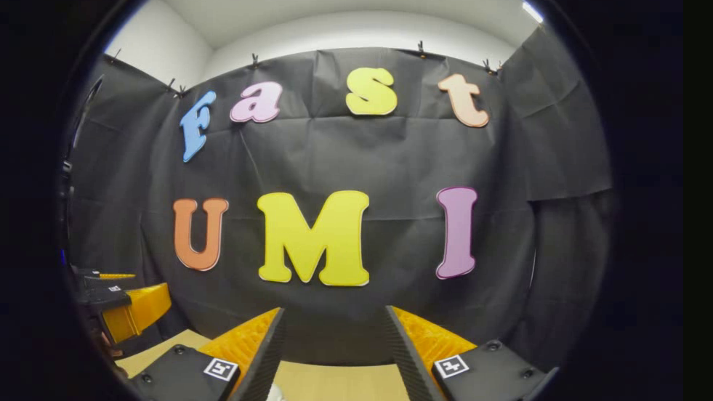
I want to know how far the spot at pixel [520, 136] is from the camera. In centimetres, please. 83.8 centimetres.
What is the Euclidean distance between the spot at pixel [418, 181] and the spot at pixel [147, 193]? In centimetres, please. Close to 129.4 centimetres.
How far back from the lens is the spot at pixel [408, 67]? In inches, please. 34.2 inches.
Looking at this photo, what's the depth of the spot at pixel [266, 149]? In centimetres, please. I'd estimate 77.9 centimetres.
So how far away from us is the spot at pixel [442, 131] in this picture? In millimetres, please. It's 793 millimetres away.
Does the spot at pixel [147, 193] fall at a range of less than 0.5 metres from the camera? nope
